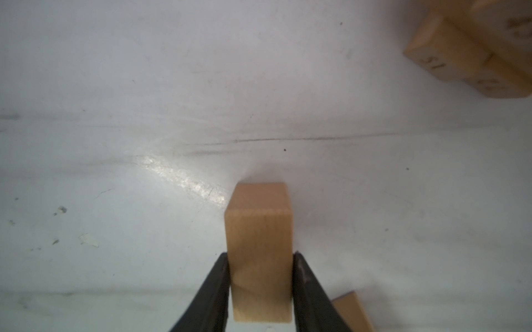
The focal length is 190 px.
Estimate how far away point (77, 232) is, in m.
0.12
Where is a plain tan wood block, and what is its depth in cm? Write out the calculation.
Pixel: (259, 224)
Edges: (227, 253), (292, 252)
Span in the image = sqrt((292 - 227)^2 + (253 - 252)^2) = 65 px
Real span: about 2.8 cm
Depth = focal length * real span / span in the image = 190 * 2.8 / 65 = 8.2 cm
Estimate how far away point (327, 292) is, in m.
0.12
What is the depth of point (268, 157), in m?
0.10
